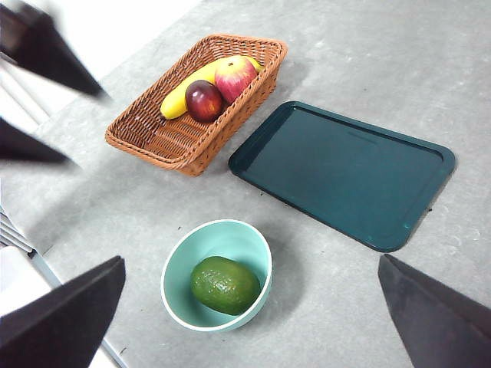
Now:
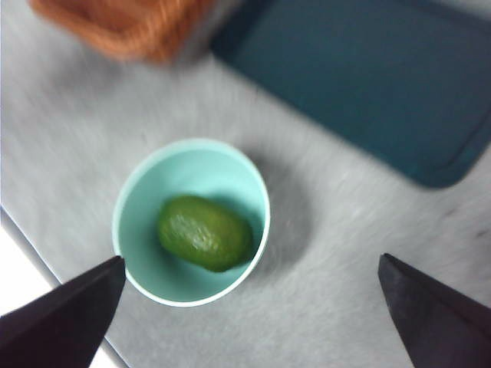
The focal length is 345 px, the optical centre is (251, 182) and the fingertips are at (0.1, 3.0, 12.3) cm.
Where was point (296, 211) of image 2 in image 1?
[292, 272]
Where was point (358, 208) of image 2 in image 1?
[336, 268]
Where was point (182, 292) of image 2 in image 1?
[207, 323]
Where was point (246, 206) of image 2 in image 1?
[255, 266]
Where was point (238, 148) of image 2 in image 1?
[250, 224]
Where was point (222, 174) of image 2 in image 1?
[238, 244]
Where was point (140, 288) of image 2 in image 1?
[174, 316]
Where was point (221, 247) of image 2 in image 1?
[238, 288]
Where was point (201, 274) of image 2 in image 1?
[221, 316]
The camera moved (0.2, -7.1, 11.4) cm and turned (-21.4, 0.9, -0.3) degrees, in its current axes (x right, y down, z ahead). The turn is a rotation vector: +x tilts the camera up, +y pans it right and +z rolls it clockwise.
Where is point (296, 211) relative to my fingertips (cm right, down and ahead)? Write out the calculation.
Same point in image 1: (292, 272)
Lens distortion: small
Without the rotation = (292, 272) rotated by (21.4, -0.9, 0.3) degrees = (285, 141)
Parallax in y = 141 - 211 = -70 px
Pixels from centre = 141 - 182 = -41 px
Depth = (focal length * move down - pixels from centre * move ahead) / parallax = (345 * (-7.1) - (-41) * 11.4) / (-70) = (-2449.5 - (-467.4)) / (-70) = -1982.1 / (-70) = 28.3 cm
Right of the camera = (x - centre x) * depth / focal length = (296 - 251) * 28.3 / 345 = 3.7 cm
Down from the camera = (y - centre y) * depth / focal length = (211 - 182) * 28.3 / 345 = 2.4 cm
From the fingertips = (right, down, depth) - fingertips = (3.7, 2.4, 28.3) - (0.1, 3.0, 12.3) = (3.6, -0.6, 16.0) cm
Between the fingers? no
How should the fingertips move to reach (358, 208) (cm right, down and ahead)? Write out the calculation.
Same point in image 1: (336, 268)
Lens distortion: small
Without the rotation = (336, 268) rotated by (21.4, -0.9, 0.3) degrees = (328, 138)
Parallax in y = 138 - 208 = -70 px
Pixels from centre = 138 - 182 = -44 px
Depth = (focal length * move down - pixels from centre * move ahead) / parallax = (345 * (-7.1) - (-44) * 11.4) / (-70) = (-2449.5 - (-501.6)) / (-70) = -1947.9 / (-70) = 27.8 cm
Right of the camera = (x - centre x) * depth / focal length = (358 - 251) * 27.8 / 345 = 8.6 cm
Down from the camera = (y - centre y) * depth / focal length = (208 - 182) * 27.8 / 345 = 2.1 cm
From the fingertips = (right, down, depth) - fingertips = (8.6, 2.1, 27.8) - (0.1, 3.0, 12.3) = (8.5, -0.9, 15.5) cm
Between the fingers? no
